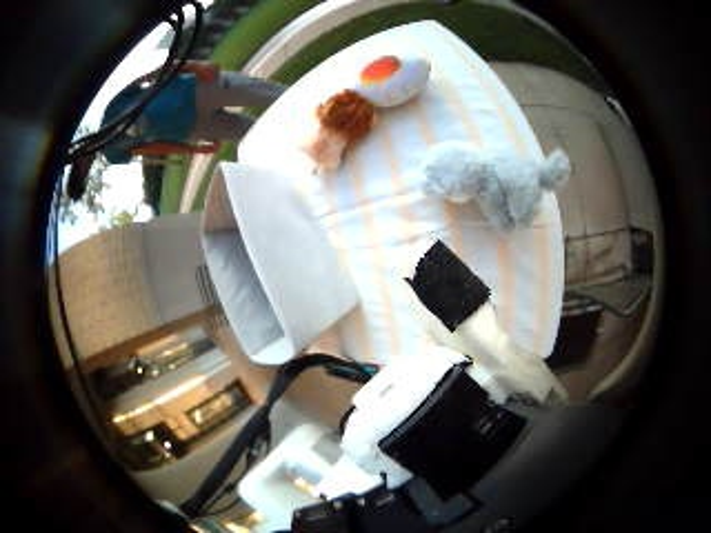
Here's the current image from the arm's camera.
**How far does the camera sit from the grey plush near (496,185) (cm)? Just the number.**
13

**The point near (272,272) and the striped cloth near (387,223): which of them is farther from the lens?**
striped cloth

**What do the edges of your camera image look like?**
Dark, with a round fisheye border

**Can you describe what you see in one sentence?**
Through a round fisheye view, I see my gripper over a white surface with pale orange stripes, holding a grey fluffy toy, a brown and pink plush item, a white and orange rounded item and an open pale grey bin, with a person standing nearby.

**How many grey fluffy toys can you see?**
One

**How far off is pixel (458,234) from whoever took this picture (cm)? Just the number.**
21

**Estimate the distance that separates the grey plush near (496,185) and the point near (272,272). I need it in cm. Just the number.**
27

